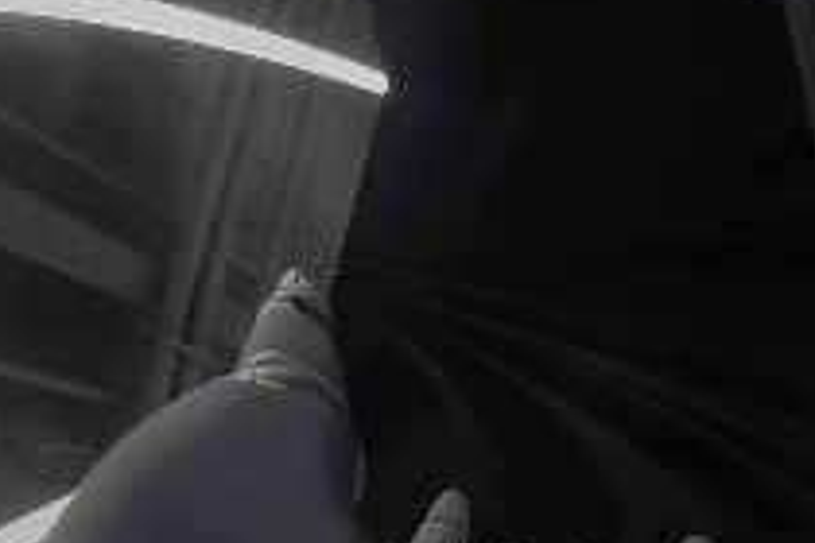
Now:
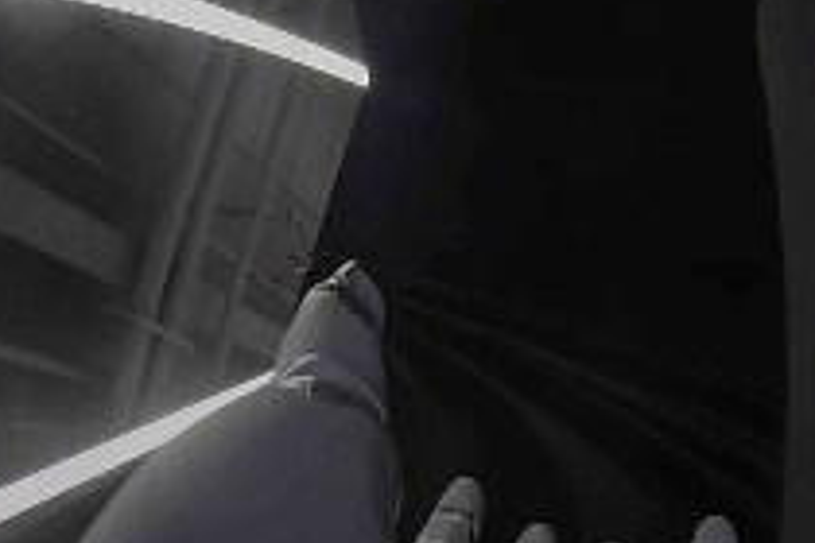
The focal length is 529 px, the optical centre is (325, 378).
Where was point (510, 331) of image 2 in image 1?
[542, 332]
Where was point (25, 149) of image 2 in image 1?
[45, 174]
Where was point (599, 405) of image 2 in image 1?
[635, 402]
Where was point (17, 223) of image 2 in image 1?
[40, 247]
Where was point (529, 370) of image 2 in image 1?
[563, 370]
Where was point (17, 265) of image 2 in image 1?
[41, 290]
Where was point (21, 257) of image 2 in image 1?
[45, 282]
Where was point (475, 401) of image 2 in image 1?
[509, 404]
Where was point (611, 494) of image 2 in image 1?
[651, 492]
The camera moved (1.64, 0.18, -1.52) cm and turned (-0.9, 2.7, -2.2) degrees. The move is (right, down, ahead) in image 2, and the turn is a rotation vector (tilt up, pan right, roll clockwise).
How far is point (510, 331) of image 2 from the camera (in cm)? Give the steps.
Same point in image 1: (542, 332)
Lens distortion: too large to triangulate
Estimated depth ~ 127.6 cm
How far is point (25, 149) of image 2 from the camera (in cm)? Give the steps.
Same point in image 1: (45, 174)
Lens distortion: too large to triangulate
Estimated depth ~ 210.3 cm
